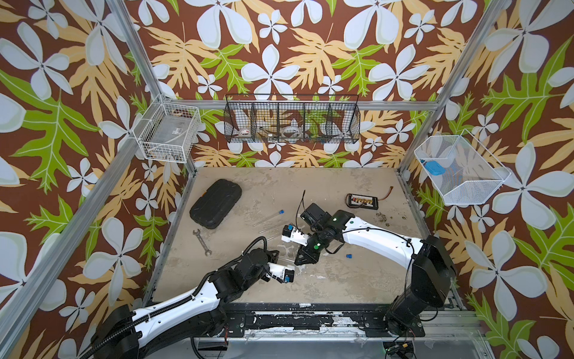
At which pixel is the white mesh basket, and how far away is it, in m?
(448, 161), 0.899 m
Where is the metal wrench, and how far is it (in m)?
(208, 252), 0.924 m
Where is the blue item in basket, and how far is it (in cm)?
(435, 169), 86.8 cm
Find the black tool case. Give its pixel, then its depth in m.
(216, 203), 1.005 m
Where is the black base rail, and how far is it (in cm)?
(352, 320), 76.8 cm
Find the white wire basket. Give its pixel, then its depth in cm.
(168, 132), 87.3 cm
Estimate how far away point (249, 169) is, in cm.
123.1
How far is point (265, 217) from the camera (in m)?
1.035
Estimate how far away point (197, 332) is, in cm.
61.2
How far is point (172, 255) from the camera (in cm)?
92.2
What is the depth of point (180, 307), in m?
0.493
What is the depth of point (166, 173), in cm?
101.5
